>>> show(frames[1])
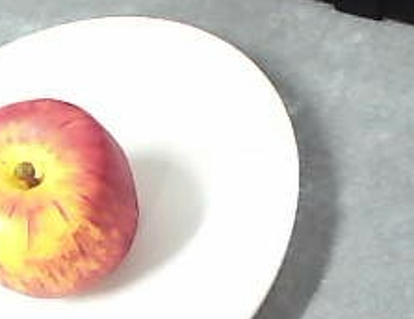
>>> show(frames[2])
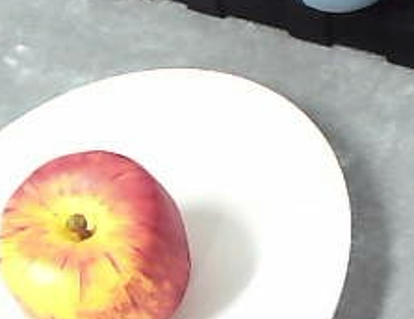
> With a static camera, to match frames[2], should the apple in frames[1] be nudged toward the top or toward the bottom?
toward the bottom
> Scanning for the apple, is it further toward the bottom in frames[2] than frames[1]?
yes
